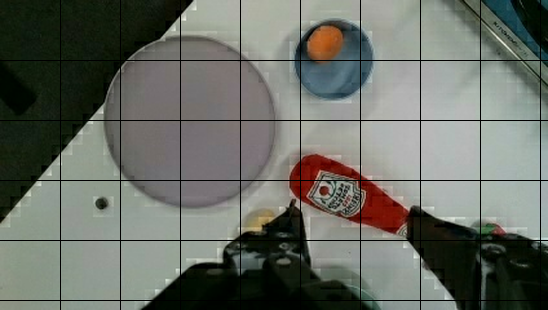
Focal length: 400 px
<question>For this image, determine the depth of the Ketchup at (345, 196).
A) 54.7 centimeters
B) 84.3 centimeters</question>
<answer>A</answer>
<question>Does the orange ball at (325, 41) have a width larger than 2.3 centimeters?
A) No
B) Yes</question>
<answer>B</answer>
